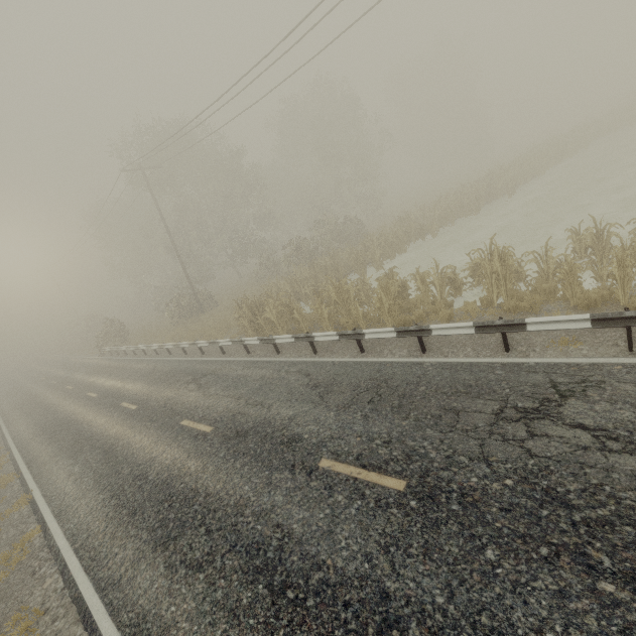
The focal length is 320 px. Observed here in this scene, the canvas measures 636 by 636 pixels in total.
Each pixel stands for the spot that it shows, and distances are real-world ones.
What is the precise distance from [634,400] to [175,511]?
27.3 feet

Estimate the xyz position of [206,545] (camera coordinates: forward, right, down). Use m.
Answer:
(5.53, -1.91, 3.90)

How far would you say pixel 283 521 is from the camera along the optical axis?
17.4 feet

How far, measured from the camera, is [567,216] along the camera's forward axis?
16.5 m

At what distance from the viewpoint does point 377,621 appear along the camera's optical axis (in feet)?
11.9

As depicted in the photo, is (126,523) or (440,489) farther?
(126,523)

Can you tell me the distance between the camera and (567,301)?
27.1ft

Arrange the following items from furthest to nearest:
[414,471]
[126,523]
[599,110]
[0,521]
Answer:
[599,110], [0,521], [126,523], [414,471]

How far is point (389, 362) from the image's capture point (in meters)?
8.68

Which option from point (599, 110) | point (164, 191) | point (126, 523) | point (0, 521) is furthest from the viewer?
point (599, 110)

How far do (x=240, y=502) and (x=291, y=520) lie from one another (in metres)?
1.33

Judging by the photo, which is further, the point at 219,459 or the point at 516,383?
the point at 219,459

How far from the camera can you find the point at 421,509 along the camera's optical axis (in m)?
4.56

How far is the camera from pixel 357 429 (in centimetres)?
660

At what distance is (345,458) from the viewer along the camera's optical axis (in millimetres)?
6016

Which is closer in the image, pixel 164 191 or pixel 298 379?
pixel 298 379

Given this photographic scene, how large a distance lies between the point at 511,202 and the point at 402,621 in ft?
84.1

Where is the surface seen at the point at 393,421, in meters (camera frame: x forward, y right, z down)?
(6.40, 1.51, 2.06)

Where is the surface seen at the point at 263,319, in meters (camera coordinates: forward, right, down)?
(14.88, -2.50, 0.05)
